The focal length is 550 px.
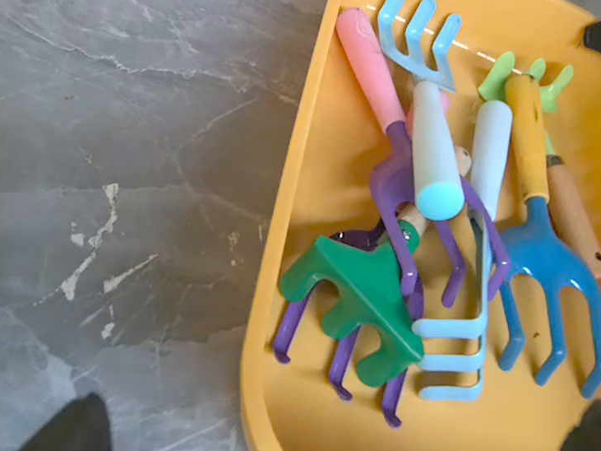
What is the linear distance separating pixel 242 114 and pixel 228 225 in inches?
2.88

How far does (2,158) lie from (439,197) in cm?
22.5

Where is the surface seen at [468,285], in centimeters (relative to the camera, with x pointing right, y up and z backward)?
(8.8, -2.7, -29.2)

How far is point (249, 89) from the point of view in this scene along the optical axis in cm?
35.9

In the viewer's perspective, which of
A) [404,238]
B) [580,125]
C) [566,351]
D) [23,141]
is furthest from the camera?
[580,125]

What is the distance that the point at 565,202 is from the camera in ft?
1.127

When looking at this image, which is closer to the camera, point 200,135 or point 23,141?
point 23,141

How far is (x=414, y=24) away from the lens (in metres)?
0.362

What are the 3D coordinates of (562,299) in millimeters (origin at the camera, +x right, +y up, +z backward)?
(161, -40, -341)

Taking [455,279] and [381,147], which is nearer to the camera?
[455,279]

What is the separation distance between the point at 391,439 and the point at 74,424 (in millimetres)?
217

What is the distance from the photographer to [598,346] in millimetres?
317

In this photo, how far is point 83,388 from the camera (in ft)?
0.871

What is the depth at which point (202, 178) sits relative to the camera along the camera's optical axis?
0.324 meters

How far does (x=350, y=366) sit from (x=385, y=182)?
0.288 ft

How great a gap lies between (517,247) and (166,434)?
0.199m

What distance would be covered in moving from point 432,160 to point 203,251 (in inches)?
5.13

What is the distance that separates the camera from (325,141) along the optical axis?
1.088 ft

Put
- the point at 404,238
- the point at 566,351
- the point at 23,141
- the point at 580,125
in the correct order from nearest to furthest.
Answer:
1. the point at 404,238
2. the point at 23,141
3. the point at 566,351
4. the point at 580,125

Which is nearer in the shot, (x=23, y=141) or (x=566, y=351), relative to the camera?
(x=23, y=141)

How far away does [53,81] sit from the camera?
31.8 centimetres

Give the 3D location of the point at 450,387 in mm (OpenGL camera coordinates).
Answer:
(75, -72, -286)

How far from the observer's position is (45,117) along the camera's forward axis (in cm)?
30.8
